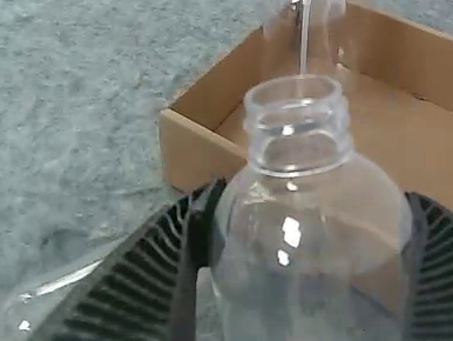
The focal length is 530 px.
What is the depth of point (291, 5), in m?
0.28
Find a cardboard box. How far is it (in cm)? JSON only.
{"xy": [438, 102], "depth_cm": 36.2}
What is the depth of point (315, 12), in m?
0.27
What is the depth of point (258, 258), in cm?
10.5
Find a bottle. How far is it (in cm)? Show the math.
Location: (312, 235)
Endpoints: (214, 224), (411, 224)
Apparent size = 411 - 214 = 197 px
True size: about 4.1 cm
Distance from the camera = focal length * true size / apparent size = 530 * 4.1 / 197 = 11.0 cm
